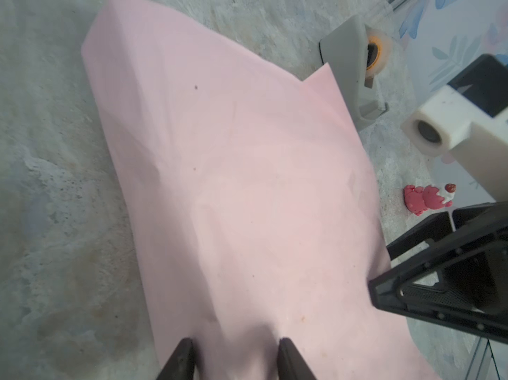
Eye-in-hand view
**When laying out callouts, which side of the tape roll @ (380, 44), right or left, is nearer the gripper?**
left

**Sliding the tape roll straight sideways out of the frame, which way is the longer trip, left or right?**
left

